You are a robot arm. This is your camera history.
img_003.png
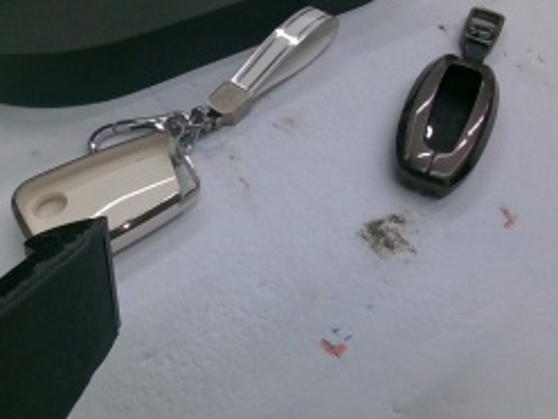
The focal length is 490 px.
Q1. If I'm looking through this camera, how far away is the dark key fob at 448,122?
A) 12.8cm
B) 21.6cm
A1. B

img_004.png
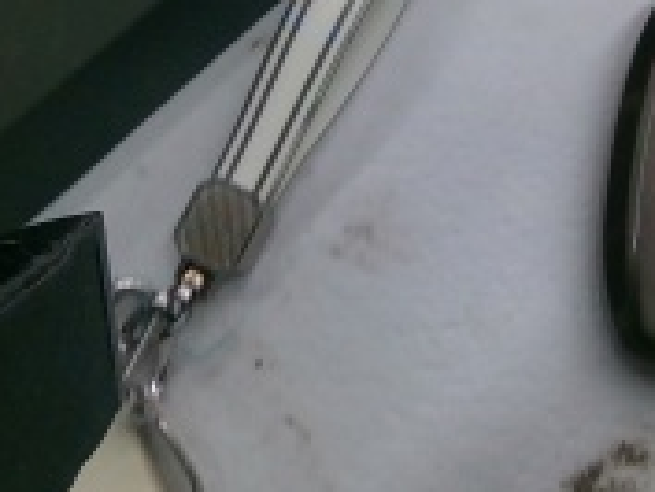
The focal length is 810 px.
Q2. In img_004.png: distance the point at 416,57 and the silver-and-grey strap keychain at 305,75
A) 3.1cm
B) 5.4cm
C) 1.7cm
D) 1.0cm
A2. A

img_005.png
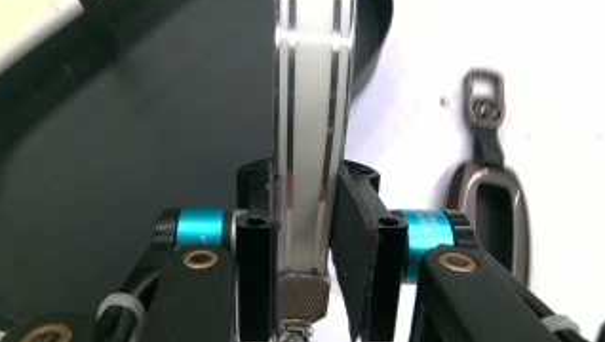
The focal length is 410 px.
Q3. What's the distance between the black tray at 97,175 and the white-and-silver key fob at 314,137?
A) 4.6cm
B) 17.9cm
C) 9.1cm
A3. B

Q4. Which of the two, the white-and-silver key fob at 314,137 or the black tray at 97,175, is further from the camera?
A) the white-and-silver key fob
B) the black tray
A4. B

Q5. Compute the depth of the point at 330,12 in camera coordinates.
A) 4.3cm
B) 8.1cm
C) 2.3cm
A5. B

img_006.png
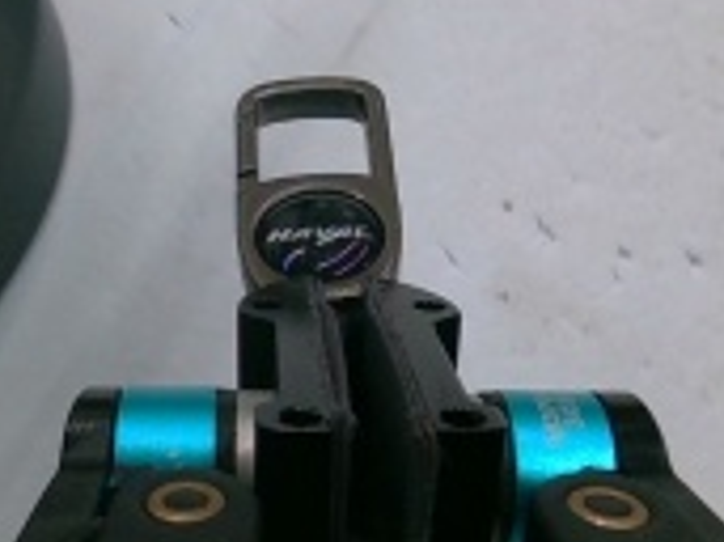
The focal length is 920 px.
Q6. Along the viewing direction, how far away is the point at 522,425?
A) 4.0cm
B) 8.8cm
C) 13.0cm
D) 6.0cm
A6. B

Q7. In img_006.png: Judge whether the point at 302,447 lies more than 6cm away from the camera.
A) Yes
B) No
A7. A

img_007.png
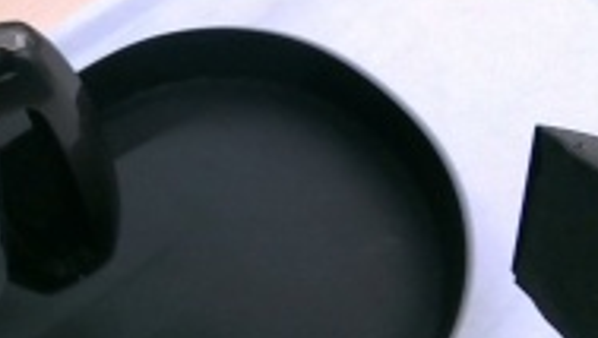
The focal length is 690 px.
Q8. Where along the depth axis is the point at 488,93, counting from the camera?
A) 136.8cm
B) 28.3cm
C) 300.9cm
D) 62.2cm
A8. B

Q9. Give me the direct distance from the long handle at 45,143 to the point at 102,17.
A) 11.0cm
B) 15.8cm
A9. B

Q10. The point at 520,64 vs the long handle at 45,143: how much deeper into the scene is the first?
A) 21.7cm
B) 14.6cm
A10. B

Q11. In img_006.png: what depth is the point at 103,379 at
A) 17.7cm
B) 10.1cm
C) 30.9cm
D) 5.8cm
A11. A

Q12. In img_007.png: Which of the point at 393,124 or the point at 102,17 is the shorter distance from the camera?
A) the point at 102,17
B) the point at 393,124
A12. B

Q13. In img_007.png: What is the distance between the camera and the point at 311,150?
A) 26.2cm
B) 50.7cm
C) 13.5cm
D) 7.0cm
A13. A

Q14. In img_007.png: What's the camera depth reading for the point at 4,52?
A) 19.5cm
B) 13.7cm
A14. B

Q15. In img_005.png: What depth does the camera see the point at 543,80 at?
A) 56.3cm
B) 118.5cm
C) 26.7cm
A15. C

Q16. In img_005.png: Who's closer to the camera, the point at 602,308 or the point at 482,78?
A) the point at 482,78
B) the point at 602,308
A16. B

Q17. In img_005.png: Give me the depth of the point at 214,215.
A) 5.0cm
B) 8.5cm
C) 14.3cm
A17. B

